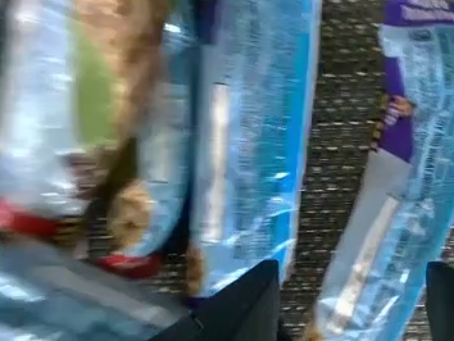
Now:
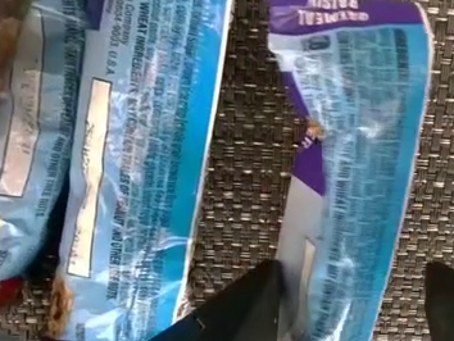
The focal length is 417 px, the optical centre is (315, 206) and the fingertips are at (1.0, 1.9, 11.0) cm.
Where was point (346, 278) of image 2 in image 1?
[422, 228]
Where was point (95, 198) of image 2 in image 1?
[221, 178]
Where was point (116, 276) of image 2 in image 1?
[239, 240]
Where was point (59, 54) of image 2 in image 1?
[181, 68]
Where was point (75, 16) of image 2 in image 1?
[190, 36]
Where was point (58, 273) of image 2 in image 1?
[191, 242]
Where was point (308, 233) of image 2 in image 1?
[393, 192]
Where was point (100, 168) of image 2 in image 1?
[223, 154]
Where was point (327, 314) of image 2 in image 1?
[400, 257]
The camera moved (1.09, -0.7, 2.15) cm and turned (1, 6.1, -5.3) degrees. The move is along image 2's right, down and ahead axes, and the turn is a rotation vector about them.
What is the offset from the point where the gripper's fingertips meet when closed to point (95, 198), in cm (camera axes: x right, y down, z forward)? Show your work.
In image 1: (221, 178)
Lens distortion: small
With the camera's turn undone = (221, 178) rotated by (-1, -6.1, 5.3) degrees = (176, 174)
Disparity in x = 176 − 95 = 81 px
Pixels from centre = 176 − 315 = -139 px
Depth = (focal length × move right − pixels from centre × move ahead) ÷ disparity = (417 × 1.09 − (-139) × 2.15) ÷ 81 = (454.53 − (-298.85)) ÷ 81 = 753.38 ÷ 81 = 9.3 cm
Right of the camera = (x − centre x) × depth ÷ focal length = (95 − 315) × 9.3 ÷ 417 = -4.9 cm
Down from the camera = (y − centre y) × depth ÷ focal length = (198 − 206) × 9.3 ÷ 417 = -0.2 cm
From the fingertips = (right, down, depth) − fingertips = (-4.9, -0.2, 9.3) − (1.0, 1.9, 11.0) = (-5.9, -2.1, -1.7) cm
Between the fingers? no
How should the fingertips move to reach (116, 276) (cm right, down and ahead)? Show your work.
In image 1: (239, 240)
Lens distortion: small
With the camera's turn undone = (239, 240) rotated by (-1, -6.1, 5.3) degrees = (189, 239)
Disparity in x = 189 − 116 = 73 px
Pixels from centre = 189 − 315 = -126 px
Depth = (focal length × move right − pixels from centre × move ahead) ÷ disparity = (417 × 1.09 − (-126) × 2.15) ÷ 73 = (454.53 − (-270.9)) ÷ 73 = 725.43 ÷ 73 = 9.9 cm
Right of the camera = (x − centre x) × depth ÷ focal length = (116 − 315) × 9.9 ÷ 417 = -4.7 cm
Down from the camera = (y − centre y) × depth ÷ focal length = (276 − 206) × 9.9 ÷ 417 = 1.7 cm
From the fingertips = (right, down, depth) − fingertips = (-4.7, 1.7, 9.9) − (1.0, 1.9, 11.0) = (-5.7, -0.2, -1.1) cm
Between the fingers? no
